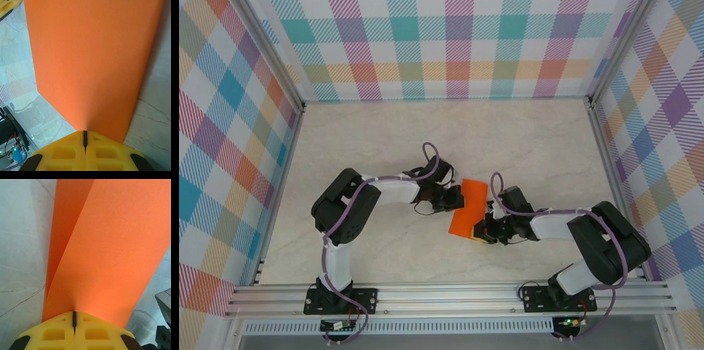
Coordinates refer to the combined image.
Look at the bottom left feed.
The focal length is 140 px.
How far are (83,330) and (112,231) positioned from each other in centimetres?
5.9

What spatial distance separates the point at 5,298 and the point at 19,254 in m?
0.020

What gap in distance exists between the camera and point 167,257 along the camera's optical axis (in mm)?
192

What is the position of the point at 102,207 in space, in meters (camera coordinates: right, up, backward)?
(0.009, 0.031, -0.079)

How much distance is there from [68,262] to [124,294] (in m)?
0.075

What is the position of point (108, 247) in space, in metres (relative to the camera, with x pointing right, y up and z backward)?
(0.014, 0.011, -0.093)

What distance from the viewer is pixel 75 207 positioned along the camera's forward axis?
2.71 inches

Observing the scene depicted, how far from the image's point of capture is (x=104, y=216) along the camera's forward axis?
0.082 metres

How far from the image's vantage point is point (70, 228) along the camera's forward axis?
2.79 inches

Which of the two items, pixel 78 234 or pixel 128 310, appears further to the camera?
pixel 128 310

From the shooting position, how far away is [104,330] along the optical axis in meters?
0.069

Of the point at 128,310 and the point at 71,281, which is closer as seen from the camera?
the point at 71,281

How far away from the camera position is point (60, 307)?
0.269 feet

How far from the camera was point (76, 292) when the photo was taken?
8.6 centimetres

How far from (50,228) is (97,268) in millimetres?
41

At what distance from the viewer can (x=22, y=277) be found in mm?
63

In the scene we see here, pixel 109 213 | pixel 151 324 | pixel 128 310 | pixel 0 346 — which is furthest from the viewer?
pixel 151 324
